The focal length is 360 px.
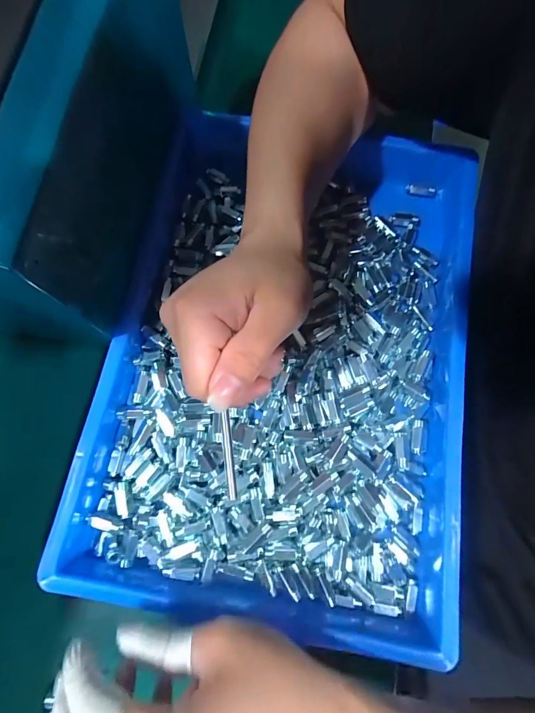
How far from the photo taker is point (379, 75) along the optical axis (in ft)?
0.94

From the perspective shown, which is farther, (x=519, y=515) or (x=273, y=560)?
(x=519, y=515)

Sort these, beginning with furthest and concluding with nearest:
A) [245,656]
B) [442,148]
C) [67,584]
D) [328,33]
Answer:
[442,148] → [328,33] → [67,584] → [245,656]

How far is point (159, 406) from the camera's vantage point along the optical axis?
30.5 cm

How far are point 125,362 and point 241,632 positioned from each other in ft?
0.71

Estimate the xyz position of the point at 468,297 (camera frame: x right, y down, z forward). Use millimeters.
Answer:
(171, -51, 305)

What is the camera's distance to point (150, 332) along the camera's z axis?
0.32m

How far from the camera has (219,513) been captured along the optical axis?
28.4cm

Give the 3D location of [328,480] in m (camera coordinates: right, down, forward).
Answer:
(0.048, 0.096, 0.278)

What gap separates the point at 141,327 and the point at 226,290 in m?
0.15

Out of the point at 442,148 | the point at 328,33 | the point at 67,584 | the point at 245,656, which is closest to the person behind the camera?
the point at 245,656

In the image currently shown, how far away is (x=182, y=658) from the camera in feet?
0.64

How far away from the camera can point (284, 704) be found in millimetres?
168

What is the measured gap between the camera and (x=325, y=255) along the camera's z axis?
0.34 m

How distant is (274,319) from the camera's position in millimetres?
190

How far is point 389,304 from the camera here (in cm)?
33.4

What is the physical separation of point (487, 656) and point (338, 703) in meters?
0.32

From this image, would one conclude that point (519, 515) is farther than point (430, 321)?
Yes

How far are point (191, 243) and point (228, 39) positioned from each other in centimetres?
29.2

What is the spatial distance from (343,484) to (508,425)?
191 mm

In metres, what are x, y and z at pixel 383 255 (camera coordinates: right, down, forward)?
(0.112, -0.097, 0.344)

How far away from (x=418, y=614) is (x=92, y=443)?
284mm

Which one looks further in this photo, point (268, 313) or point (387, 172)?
point (387, 172)
